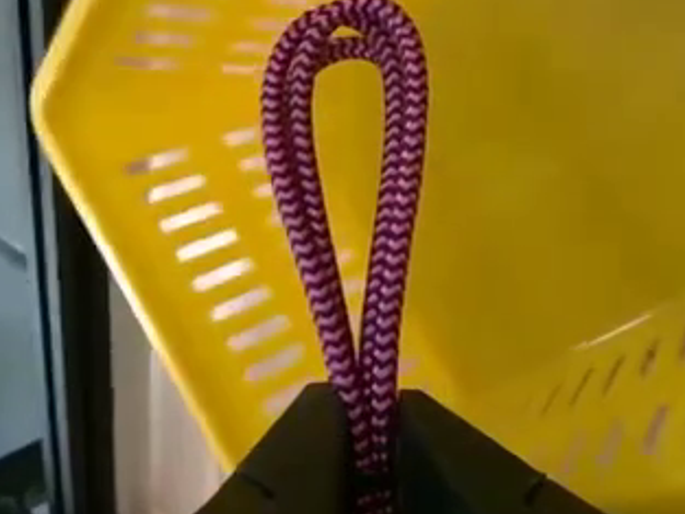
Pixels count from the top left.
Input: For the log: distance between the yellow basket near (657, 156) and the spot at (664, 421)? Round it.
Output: 2 inches
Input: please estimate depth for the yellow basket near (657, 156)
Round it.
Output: 5 inches
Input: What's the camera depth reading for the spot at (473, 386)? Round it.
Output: 6 inches
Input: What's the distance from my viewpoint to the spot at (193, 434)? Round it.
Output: 9 inches
